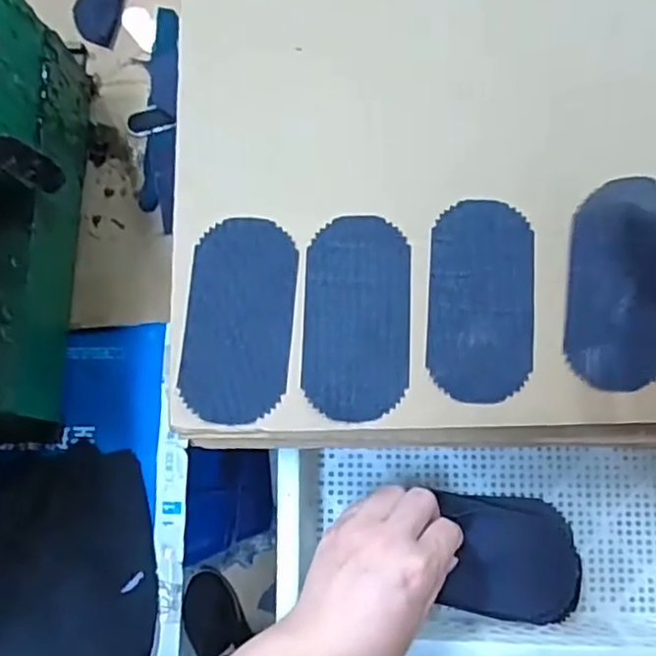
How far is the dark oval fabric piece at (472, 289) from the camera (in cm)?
41.7
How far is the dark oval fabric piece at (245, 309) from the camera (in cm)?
41.3
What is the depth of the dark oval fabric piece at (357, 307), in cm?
41.6
